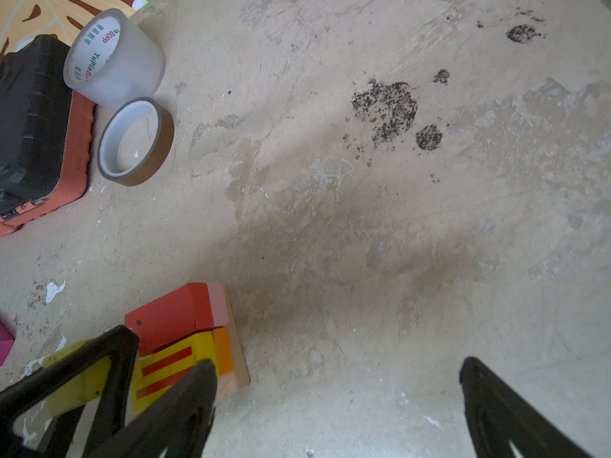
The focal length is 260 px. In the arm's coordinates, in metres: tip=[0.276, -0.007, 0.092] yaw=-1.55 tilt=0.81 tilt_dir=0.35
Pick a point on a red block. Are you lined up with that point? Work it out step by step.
Red block: pixel (190, 310)
Spot straight below the gripper: (374, 346)
Error right in the picture: about -0.108 m
Error up in the picture: about 0.022 m
Picture right, in the arm's axes = (cos(yaw), sin(yaw)) = (cos(-1.55), sin(-1.55)) = (0.021, -1.000)
Picture up, in the arm's axes = (-sin(yaw), cos(yaw)) = (1.000, 0.021)
Move = error right * picture right + error up * picture up = -0.108 * (0.021, -1.000) + 0.022 * (1.000, 0.021) = (0.020, 0.108) m
Target = tip + move = (0.276, -0.007) + (0.020, 0.108) = (0.296, 0.101) m
Length of the move = sqrt(0.020^2 + 0.108^2) = 0.110 m
Lined up (within 0.02 m)? 0.110 >= 0.02, so no
